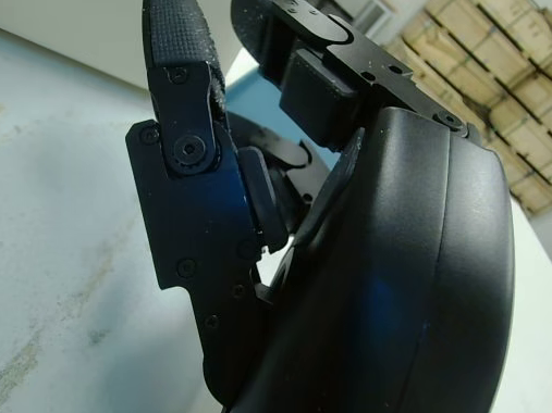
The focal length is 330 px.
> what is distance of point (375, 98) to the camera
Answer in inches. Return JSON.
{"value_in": 3.6}
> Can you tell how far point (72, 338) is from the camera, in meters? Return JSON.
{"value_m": 0.093}
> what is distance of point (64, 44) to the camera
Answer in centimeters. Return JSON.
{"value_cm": 14.6}
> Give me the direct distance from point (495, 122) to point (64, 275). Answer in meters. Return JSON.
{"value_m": 3.473}
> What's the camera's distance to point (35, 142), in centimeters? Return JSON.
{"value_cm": 11.9}
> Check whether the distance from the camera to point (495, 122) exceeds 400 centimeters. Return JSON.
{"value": false}
